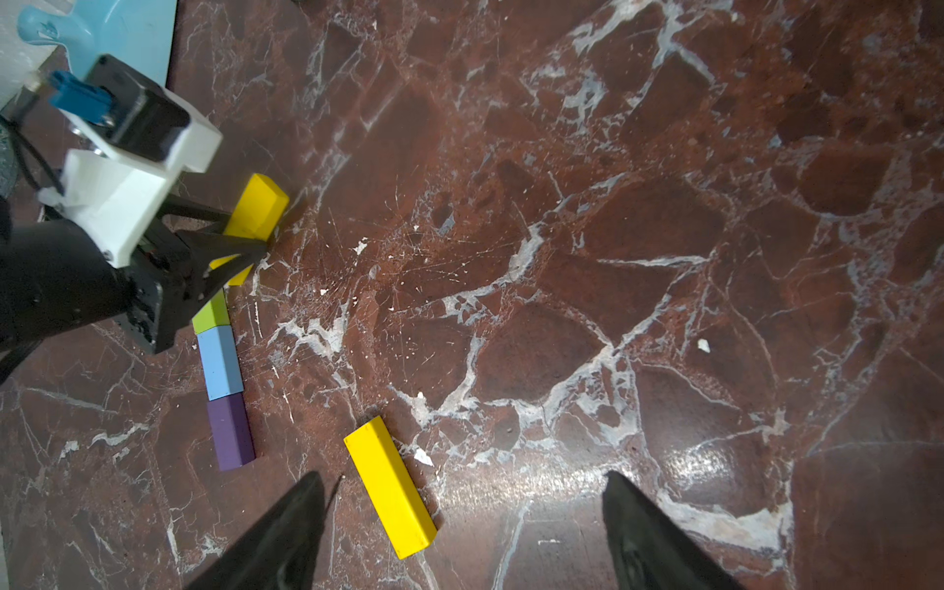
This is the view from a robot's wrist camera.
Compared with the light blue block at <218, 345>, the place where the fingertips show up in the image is lower.
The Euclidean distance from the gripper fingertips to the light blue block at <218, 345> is 30.9 cm.
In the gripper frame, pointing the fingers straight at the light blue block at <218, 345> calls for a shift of 22.7 cm to the left and 8.7 cm down.
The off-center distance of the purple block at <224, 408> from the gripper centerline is 21.9 cm to the left.
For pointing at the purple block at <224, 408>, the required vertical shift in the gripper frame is down.
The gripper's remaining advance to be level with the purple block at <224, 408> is 16.4 cm.
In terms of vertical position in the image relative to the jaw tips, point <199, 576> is further down.
